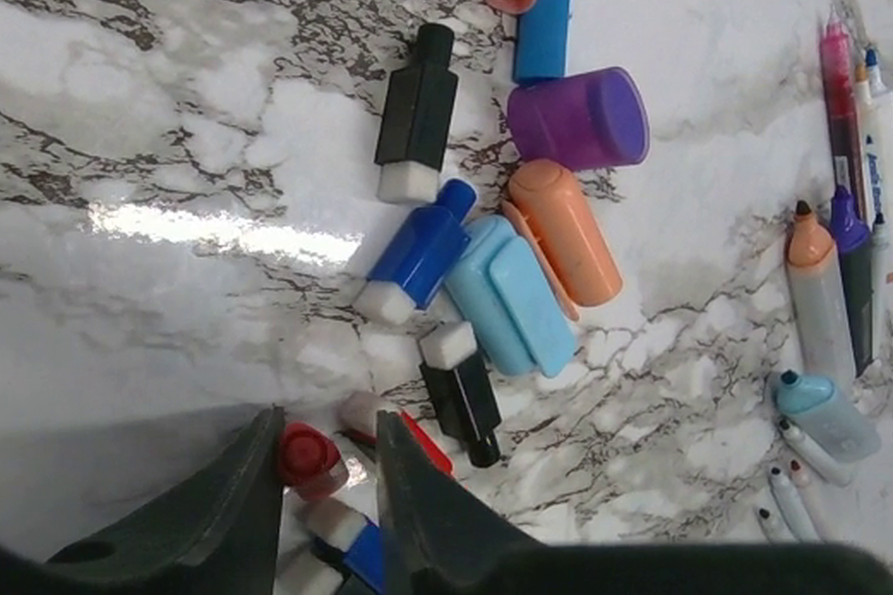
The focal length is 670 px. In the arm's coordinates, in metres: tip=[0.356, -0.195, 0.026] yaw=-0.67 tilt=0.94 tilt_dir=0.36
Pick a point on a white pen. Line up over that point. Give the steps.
White pen: at (837, 472)
Going straight down, the gripper lands at: (305, 418)
Error right in the picture ≈ 0.300 m
Error up in the picture ≈ -0.067 m
Picture right, in the arm's axes = (cos(yaw), sin(yaw)) = (cos(-0.67), sin(-0.67)) = (0.784, -0.621)
Picture up, in the arm's axes = (-sin(yaw), cos(yaw)) = (0.621, 0.784)
Move = error right × picture right + error up × picture up = 0.300 × (0.784, -0.621) + (-0.067) × (0.621, 0.784) = (0.194, -0.239) m
New position = tip + move = (0.356, -0.195) + (0.194, -0.239) = (0.550, -0.434) m
Length of the move = √(0.194² + (-0.239)²) = 0.308 m
Lined up before the move (within 0.02 m)? 0.308 ≥ 0.02, so no
